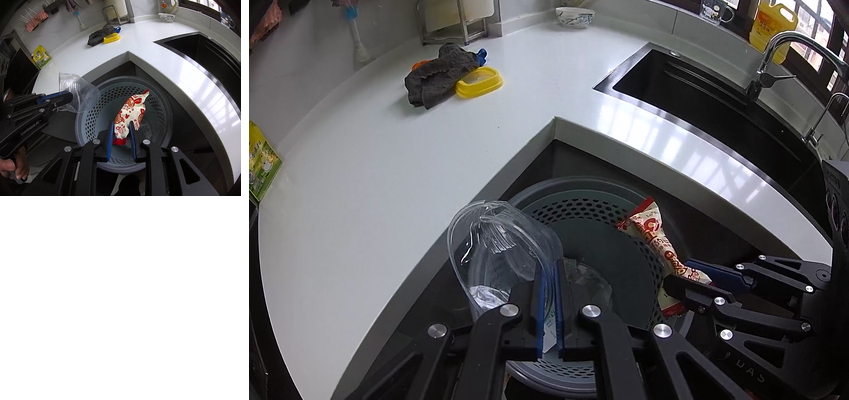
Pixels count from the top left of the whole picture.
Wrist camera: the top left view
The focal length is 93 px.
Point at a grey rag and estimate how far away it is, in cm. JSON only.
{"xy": [99, 34], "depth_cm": 32.2}
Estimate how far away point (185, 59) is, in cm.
17.5
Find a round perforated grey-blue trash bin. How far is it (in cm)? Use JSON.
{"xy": [93, 120], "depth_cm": 32.0}
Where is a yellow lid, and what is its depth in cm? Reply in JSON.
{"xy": [112, 38], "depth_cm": 29.2}
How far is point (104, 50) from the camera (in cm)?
27.7
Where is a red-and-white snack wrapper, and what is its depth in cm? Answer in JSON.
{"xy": [132, 111], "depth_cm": 14.1}
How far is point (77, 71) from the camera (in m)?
0.252
